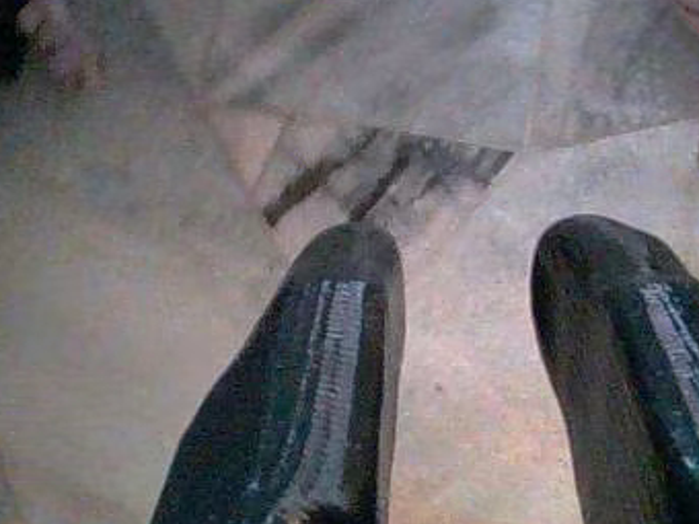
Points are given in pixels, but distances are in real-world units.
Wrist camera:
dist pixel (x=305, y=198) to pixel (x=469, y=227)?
It's about 14 cm.
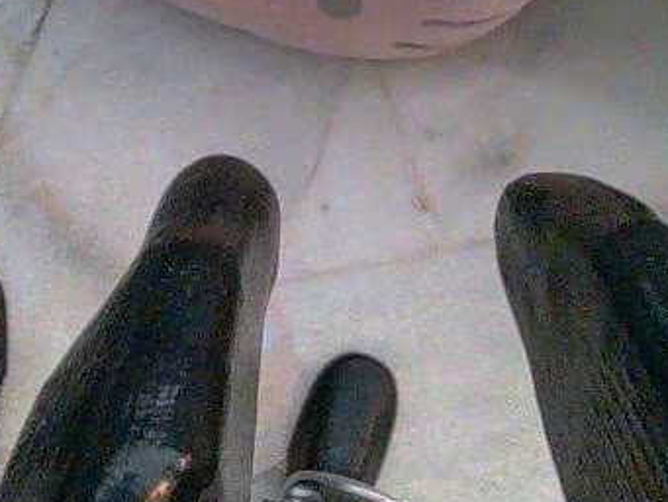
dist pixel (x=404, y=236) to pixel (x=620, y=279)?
It's about 57 cm.
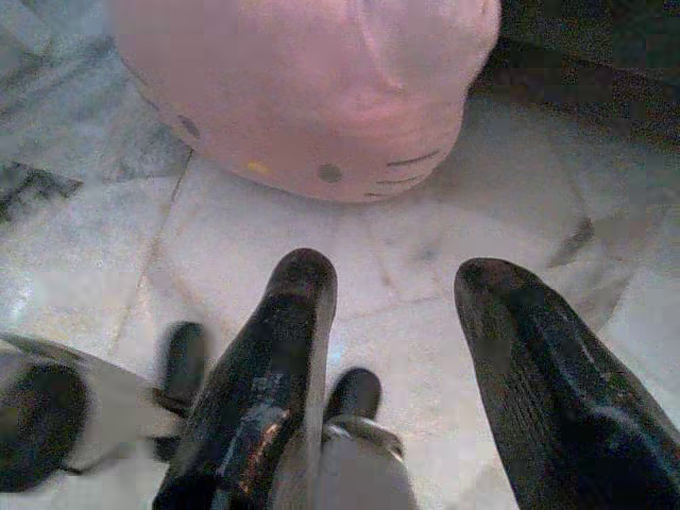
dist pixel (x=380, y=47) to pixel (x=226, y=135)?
It's about 22 cm.
